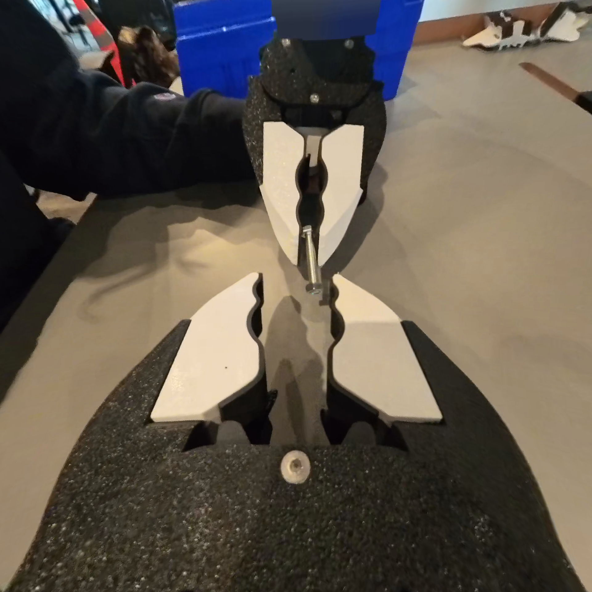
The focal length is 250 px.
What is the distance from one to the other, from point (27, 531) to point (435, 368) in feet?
0.673

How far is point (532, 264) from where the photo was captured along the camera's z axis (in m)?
0.185

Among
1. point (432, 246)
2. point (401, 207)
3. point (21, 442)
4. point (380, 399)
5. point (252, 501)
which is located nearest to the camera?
point (252, 501)

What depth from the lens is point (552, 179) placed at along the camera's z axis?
0.234 metres

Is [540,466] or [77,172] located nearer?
[540,466]

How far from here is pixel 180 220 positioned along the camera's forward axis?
0.246 metres

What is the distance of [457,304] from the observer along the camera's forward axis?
172 millimetres

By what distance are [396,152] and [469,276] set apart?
0.178m

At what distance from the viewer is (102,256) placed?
8.91 inches

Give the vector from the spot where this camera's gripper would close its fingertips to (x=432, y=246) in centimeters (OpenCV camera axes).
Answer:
(11.1, -3.0, 5.9)

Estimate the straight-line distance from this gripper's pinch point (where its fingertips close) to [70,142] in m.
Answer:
0.265

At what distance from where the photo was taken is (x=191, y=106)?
0.222 metres

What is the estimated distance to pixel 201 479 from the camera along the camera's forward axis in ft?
0.153

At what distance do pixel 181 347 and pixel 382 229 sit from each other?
0.191 m

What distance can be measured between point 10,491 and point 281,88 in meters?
0.275

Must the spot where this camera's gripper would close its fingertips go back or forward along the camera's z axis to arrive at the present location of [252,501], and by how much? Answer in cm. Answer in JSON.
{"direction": "back", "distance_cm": 9.9}

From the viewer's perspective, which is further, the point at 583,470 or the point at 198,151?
the point at 198,151

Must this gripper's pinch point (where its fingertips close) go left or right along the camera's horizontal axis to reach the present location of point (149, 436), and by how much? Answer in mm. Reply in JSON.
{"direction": "left", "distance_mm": 34}

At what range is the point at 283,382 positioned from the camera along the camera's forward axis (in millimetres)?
153

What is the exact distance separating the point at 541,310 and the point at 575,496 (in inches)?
4.04

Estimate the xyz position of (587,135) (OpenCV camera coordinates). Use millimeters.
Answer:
(312, -172, 266)

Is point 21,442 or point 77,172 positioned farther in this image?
point 77,172

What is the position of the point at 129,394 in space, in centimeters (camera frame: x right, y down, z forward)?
(-4.4, 2.6, 6.6)

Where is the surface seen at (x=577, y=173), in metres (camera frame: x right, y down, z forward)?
(0.267, -0.116, 0.235)

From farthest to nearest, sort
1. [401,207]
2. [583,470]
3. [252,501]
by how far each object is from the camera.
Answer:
[401,207], [583,470], [252,501]

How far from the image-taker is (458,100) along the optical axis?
0.334 meters

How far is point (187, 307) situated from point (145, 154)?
0.166 metres
